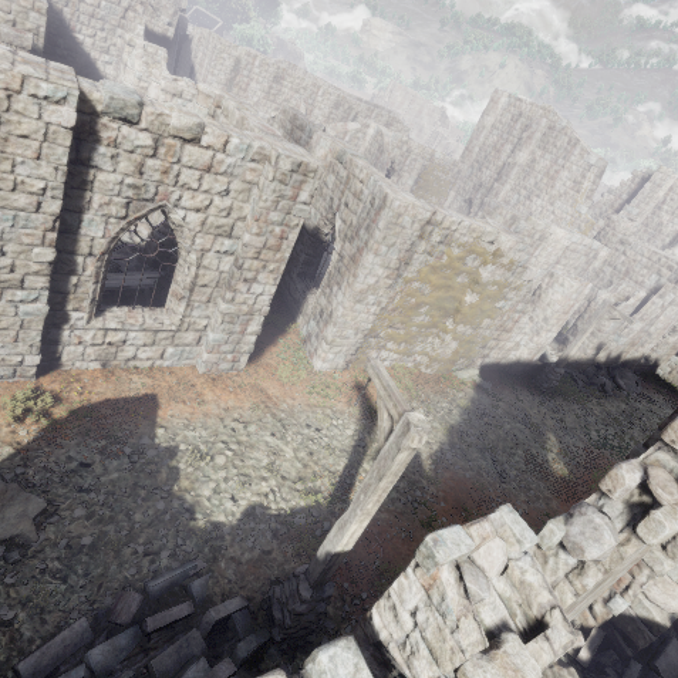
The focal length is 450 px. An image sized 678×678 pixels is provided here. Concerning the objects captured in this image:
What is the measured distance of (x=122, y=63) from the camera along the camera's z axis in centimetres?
2259

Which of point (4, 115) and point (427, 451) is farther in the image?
point (427, 451)

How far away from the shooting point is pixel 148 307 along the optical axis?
11.7m

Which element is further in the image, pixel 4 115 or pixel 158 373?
pixel 158 373

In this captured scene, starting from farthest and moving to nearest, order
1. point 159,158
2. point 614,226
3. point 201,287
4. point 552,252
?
1. point 614,226
2. point 552,252
3. point 201,287
4. point 159,158

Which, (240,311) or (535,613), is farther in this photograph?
(240,311)

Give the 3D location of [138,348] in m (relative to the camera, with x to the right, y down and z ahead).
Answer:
(-5.02, 0.19, 11.66)

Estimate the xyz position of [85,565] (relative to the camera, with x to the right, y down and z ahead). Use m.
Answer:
(-4.09, 3.61, 7.85)

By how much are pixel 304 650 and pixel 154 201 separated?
8768 millimetres

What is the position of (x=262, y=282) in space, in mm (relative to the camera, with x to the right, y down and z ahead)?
(-1954, -1504, 11644)

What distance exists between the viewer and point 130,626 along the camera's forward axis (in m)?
7.29

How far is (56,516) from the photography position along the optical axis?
8.25 meters

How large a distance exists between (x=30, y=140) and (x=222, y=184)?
3480mm

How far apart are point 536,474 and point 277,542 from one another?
9.14m

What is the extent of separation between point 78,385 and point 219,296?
3757mm

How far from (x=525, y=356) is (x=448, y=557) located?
1689 cm

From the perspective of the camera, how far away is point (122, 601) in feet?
24.1

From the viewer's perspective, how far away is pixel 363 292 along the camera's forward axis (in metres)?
13.6

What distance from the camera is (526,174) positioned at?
31.7m

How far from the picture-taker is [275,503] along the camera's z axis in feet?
33.1

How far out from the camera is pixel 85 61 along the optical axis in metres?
22.9

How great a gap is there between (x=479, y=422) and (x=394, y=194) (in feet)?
28.0

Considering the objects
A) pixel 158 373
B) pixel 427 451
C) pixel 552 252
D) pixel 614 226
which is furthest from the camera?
pixel 614 226
